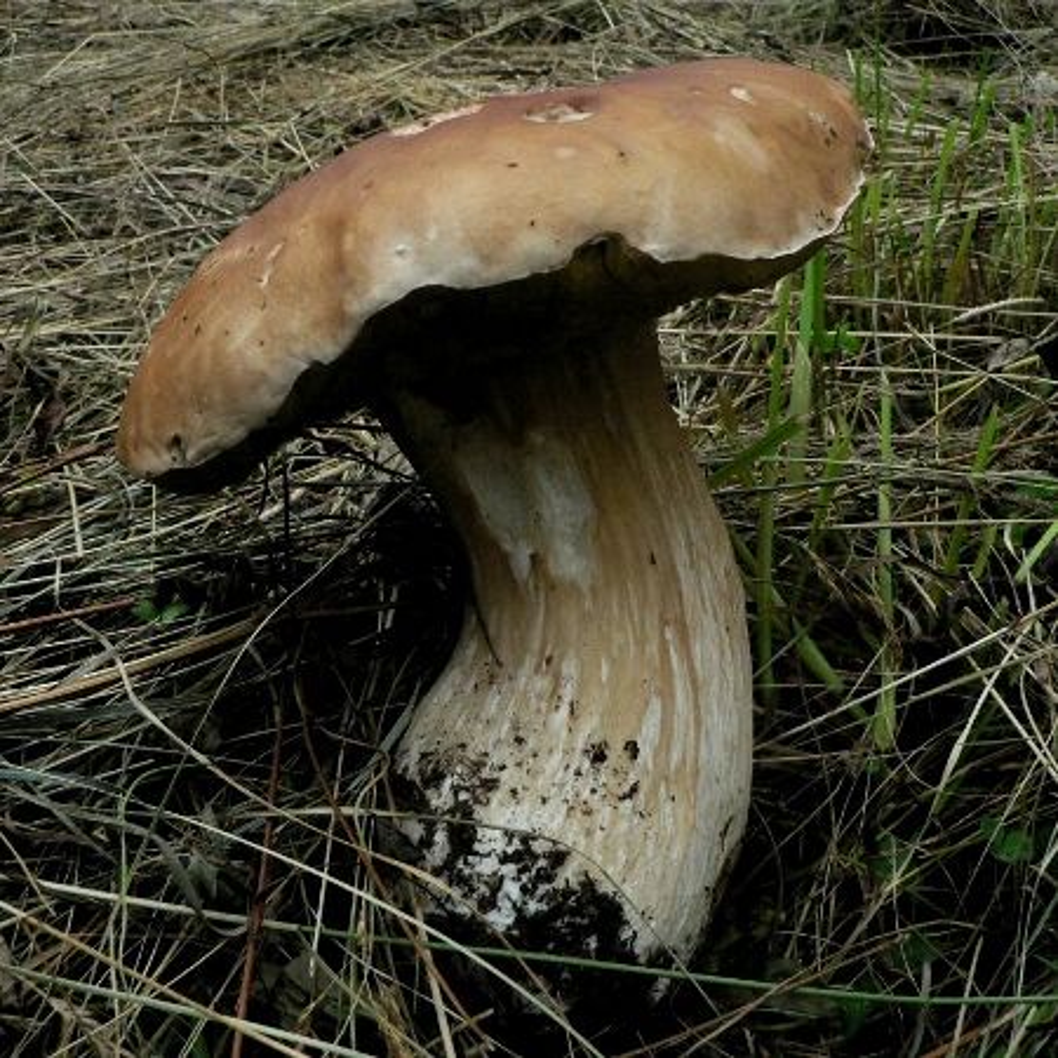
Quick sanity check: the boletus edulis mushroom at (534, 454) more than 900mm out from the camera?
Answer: No.
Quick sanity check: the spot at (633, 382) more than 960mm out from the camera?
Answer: No.
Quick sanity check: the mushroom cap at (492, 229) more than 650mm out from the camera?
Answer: No.
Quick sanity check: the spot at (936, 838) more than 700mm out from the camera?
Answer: No.
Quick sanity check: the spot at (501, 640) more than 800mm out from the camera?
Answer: No.
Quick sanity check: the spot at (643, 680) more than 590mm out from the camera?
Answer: No.
